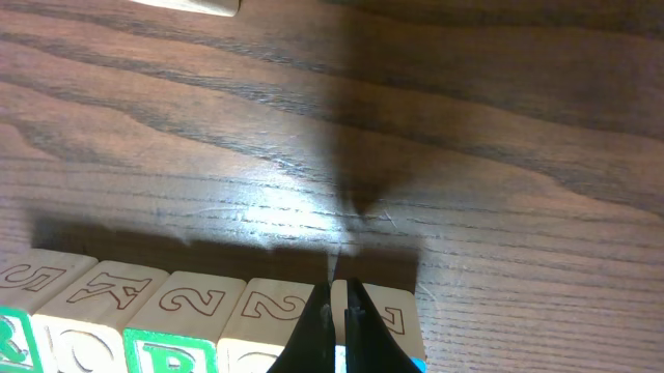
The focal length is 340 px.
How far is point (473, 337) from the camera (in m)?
0.125
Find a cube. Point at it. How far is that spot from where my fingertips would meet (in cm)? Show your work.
Where the fingertips would meet: pixel (328, 308), depth ≈ 9.5 cm
Cube: pixel (173, 330), depth ≈ 10.4 cm
Ahead = object depth − fingertip depth = 10.4 − 9.5 = 0.9 cm
Right of the fingertips ≈ -4.8 cm
Down from the fingertips ≈ 1.1 cm
Total distance = √(ahead² + right² + down²) = √(0.9² + (-4.8)² + 1.1²) = 5.0 cm
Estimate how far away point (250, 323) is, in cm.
10.7
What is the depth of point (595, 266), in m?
0.110
